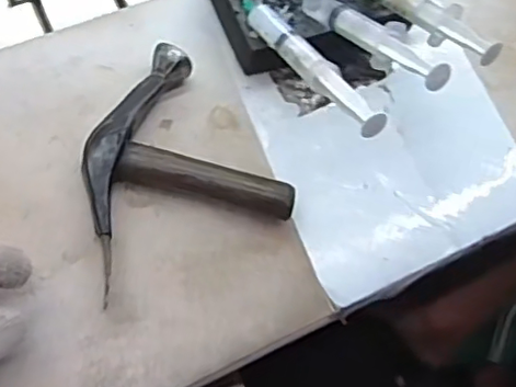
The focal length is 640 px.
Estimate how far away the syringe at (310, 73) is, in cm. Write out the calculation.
Edges: (245, 0), (380, 132)
Real size ~ 11.3 cm
Size in the image = sqrt((380 - 245)**2 + (132 - 0)**2) = 189 px
Depth = focal length * real size / size in the image = 640 * 11.3 / 189 = 38.3 cm
